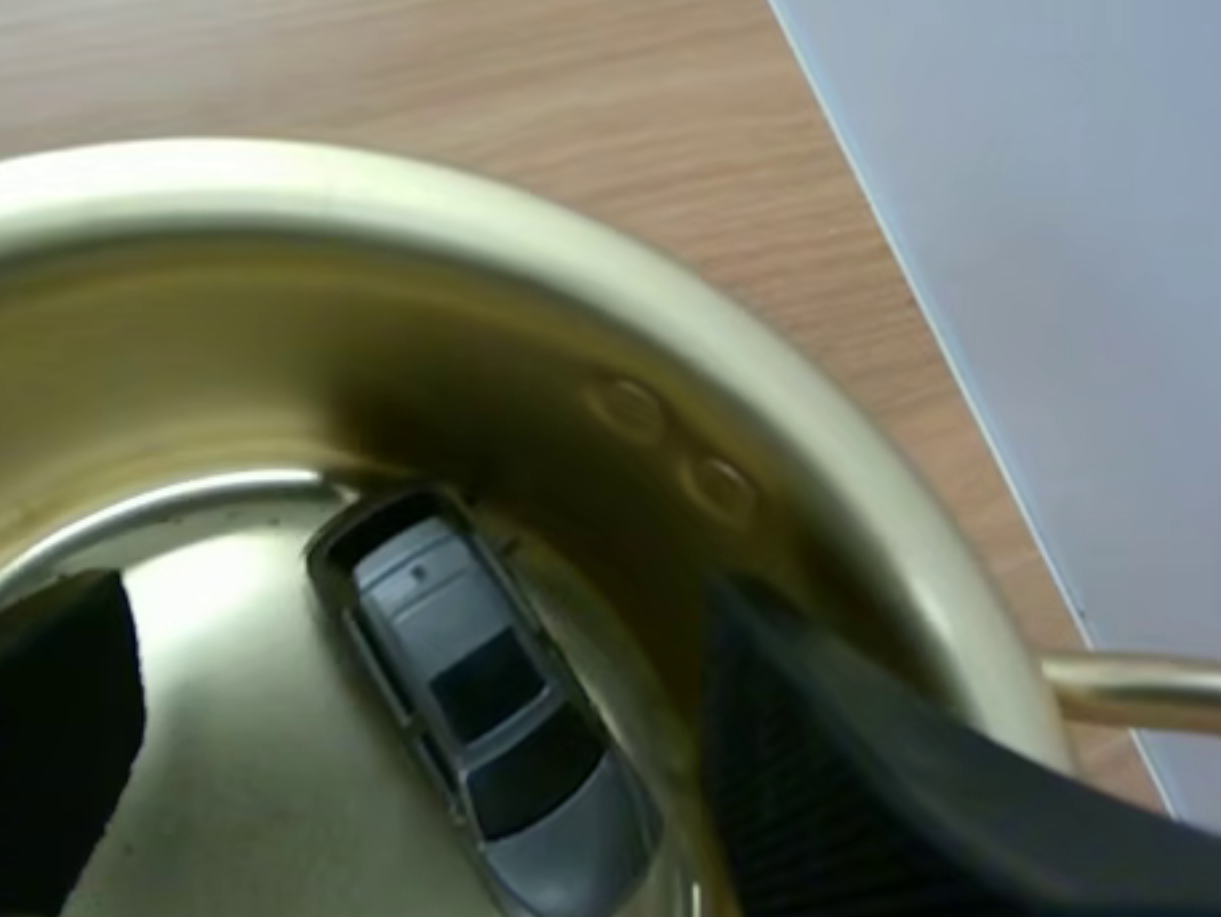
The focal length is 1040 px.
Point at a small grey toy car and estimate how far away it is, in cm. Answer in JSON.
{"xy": [491, 707], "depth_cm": 13.7}
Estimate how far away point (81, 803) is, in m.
0.101
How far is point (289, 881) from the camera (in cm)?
14.5
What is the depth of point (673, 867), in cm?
15.3
